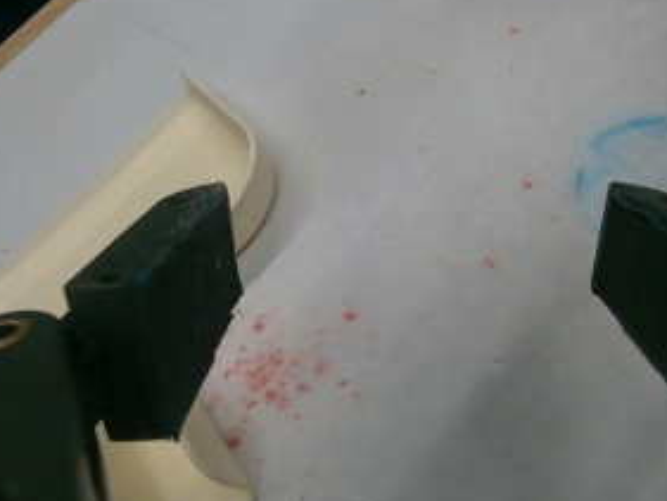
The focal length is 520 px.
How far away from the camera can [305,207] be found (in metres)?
0.193

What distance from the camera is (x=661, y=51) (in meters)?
0.159

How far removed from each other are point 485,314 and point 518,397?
0.082 feet

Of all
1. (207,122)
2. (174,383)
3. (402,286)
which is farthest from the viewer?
(207,122)

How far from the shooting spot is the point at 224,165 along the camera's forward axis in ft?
0.723

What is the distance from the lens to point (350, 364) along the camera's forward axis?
0.508 ft

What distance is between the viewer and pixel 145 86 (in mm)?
282

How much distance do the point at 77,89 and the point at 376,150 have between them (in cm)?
21.0

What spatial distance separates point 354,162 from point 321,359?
75mm

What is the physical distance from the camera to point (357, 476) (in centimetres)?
13.9

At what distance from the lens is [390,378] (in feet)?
0.484

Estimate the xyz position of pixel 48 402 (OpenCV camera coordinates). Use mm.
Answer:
(-33, 18, 65)

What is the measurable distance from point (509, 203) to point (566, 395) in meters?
0.061

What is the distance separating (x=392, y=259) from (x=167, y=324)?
0.093m

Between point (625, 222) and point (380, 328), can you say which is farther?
point (380, 328)

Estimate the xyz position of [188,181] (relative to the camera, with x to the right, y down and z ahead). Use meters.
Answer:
(-0.060, -0.029, 0.225)

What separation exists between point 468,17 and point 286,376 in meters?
0.157

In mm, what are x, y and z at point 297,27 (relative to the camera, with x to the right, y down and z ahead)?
(-17, -108, 251)

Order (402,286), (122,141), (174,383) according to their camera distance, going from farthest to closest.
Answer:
(122,141) > (402,286) > (174,383)

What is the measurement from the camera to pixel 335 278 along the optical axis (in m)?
0.172

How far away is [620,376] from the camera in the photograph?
0.121 meters

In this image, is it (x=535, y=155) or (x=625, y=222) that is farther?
(x=535, y=155)

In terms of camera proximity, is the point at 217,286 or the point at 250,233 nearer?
the point at 217,286
